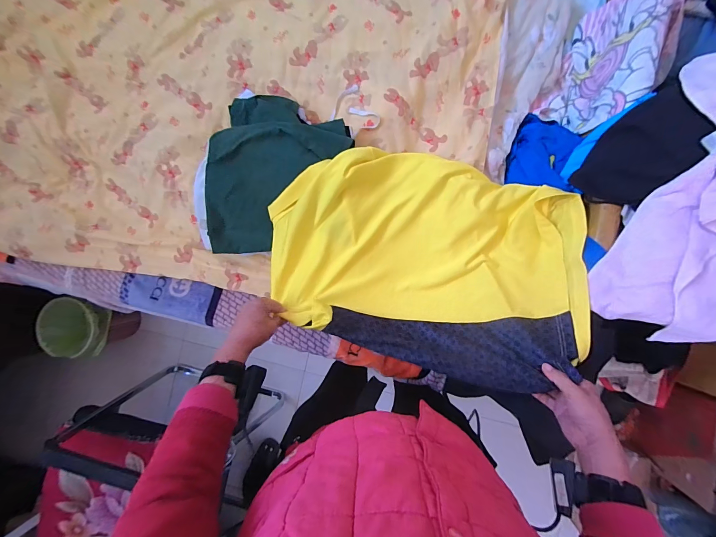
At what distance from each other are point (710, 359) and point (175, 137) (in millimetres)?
1630

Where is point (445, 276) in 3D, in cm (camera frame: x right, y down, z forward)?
(19.3, 1.7, 66.8)

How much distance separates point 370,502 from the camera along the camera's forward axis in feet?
0.780

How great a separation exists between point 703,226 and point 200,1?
124.1cm

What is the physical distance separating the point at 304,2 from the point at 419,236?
2.185 feet

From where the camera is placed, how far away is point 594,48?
694 mm

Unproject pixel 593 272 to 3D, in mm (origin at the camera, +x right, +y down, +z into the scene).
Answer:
(441, 7, 571)

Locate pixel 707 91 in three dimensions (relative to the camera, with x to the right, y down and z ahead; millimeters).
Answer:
(559, -283, 488)

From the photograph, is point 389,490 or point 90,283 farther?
point 90,283

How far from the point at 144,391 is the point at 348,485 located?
120.8 cm

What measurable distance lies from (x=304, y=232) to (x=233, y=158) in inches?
9.46

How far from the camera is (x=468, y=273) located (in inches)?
26.00

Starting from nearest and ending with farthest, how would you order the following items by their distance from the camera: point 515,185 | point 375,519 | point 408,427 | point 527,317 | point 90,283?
point 375,519 → point 408,427 → point 527,317 → point 515,185 → point 90,283

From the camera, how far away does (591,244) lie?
589mm

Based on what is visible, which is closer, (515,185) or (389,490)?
(389,490)

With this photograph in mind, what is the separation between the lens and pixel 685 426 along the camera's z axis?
990 millimetres

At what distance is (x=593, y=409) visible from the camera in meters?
0.443

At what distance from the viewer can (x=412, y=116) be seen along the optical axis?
732 mm

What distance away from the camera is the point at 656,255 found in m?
0.539

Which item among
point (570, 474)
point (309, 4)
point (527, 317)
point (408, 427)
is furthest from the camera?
point (309, 4)

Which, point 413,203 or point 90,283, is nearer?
point 413,203

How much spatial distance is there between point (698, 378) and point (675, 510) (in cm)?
45.7

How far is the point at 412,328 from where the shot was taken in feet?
2.075
